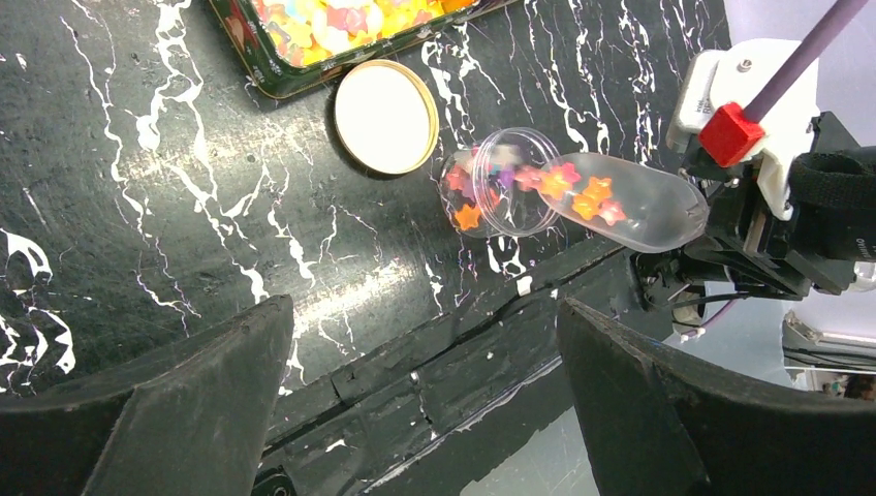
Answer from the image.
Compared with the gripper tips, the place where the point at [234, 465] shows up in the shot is lower.
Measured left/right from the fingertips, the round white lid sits 32 millimetres left.
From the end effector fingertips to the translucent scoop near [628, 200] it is 230 millimetres.
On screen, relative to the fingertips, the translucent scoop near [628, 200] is higher.
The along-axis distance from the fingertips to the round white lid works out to 223 millimetres.
